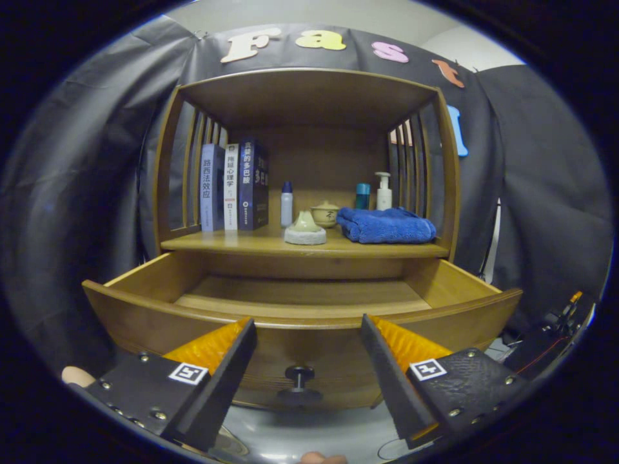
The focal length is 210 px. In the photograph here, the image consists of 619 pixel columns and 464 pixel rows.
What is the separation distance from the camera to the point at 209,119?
46.5cm

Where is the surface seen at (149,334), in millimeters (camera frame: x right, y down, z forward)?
(-162, 116, 139)

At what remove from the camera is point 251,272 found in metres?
0.457

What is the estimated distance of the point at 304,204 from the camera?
659mm

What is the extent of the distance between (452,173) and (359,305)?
324mm

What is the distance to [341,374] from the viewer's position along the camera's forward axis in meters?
0.141

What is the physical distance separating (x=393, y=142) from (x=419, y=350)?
70.1 centimetres

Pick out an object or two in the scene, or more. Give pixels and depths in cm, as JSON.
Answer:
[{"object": "small pot", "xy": [325, 216], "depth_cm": 54.8}, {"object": "blue cap", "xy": [287, 187], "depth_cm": 56.0}, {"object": "folded blue towel", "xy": [386, 225], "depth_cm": 35.9}, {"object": "teal cylindrical container", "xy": [363, 196], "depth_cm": 56.7}]

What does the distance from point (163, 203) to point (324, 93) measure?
1.430 feet

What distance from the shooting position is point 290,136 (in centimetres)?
62.3

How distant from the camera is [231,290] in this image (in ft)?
1.294

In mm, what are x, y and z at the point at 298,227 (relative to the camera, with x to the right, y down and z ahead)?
(-19, -10, 364)

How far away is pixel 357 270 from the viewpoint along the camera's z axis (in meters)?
0.453

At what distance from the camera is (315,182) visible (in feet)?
2.127

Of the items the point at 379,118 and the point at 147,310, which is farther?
the point at 379,118

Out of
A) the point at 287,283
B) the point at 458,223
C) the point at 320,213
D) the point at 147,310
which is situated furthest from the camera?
the point at 320,213

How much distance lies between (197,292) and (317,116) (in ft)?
1.978
